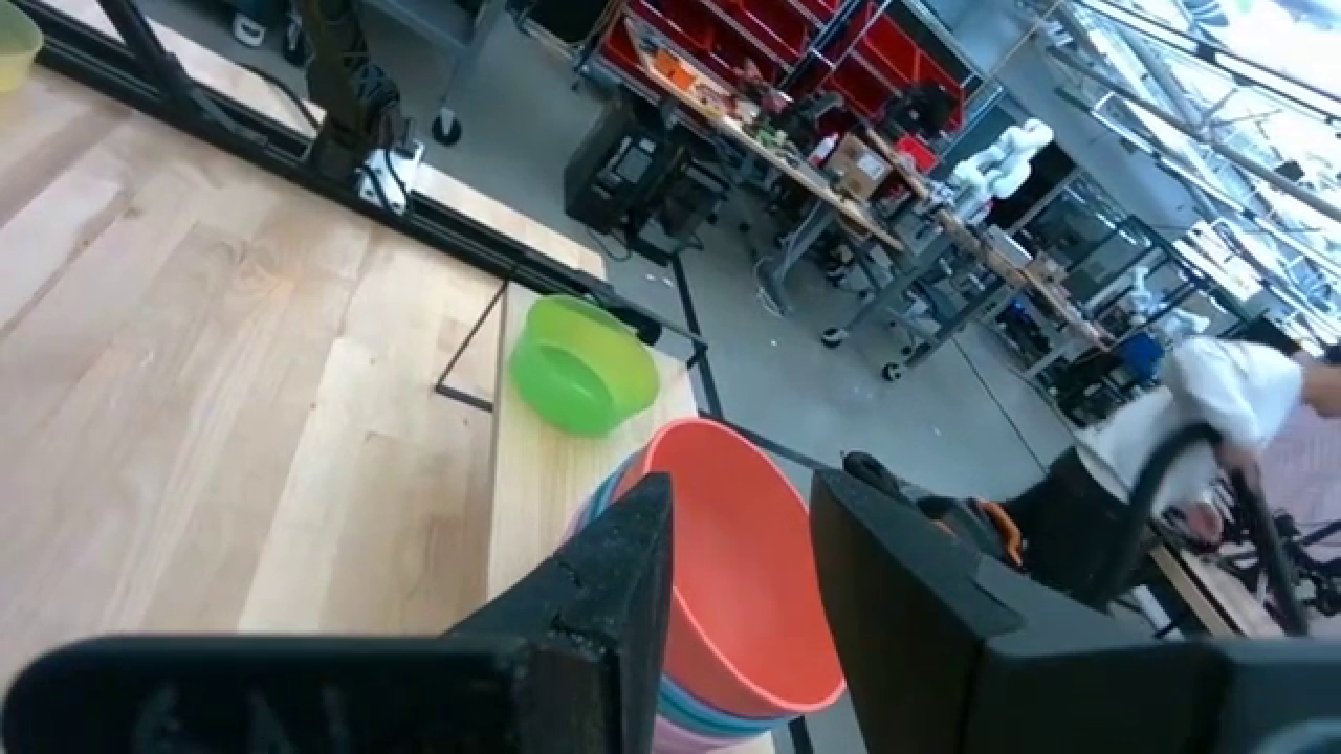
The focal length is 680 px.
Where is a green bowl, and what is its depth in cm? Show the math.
Location: (579, 365)
Endpoints: (528, 317), (628, 416)
Size in pixels = sqrt((628 - 528)**2 + (416 - 317)**2) = 141 px
Real size ~ 10.5 cm
Depth = focal length * real size / size in pixels = 680 * 10.5 / 141 = 50.6 cm
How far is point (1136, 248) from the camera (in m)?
5.027
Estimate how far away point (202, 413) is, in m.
0.496
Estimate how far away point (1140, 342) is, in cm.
510.9
